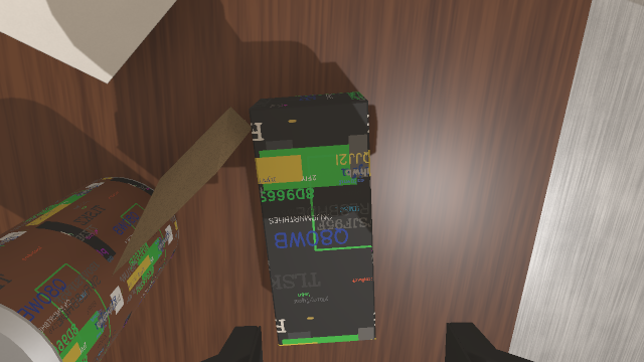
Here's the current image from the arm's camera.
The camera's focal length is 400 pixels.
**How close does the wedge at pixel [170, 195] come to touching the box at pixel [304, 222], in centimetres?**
0.6 centimeters

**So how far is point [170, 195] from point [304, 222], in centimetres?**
6.4 centimeters

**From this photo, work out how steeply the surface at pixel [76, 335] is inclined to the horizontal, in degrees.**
90 degrees

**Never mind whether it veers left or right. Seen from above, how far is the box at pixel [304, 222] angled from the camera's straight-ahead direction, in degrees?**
1 degree

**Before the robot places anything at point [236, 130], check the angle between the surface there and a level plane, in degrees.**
90 degrees

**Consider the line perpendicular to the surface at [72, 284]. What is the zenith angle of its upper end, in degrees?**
90 degrees

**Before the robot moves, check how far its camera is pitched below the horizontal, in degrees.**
72 degrees

